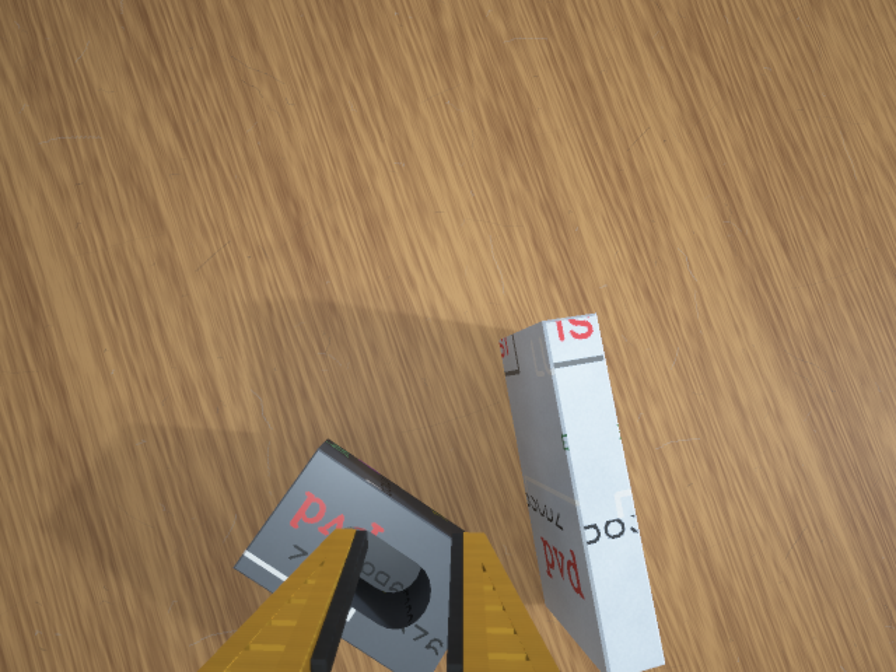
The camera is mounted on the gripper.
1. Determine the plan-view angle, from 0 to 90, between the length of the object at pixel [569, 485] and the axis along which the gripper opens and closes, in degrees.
79°
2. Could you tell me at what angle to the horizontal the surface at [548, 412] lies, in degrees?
90°
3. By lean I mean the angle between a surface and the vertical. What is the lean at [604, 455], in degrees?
90°
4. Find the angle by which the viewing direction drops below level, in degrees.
78°
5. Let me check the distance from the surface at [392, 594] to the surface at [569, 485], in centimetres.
7.3 centimeters
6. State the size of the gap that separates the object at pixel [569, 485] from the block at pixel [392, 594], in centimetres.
2.2 centimeters
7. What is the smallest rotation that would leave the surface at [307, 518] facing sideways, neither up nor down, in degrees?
90°
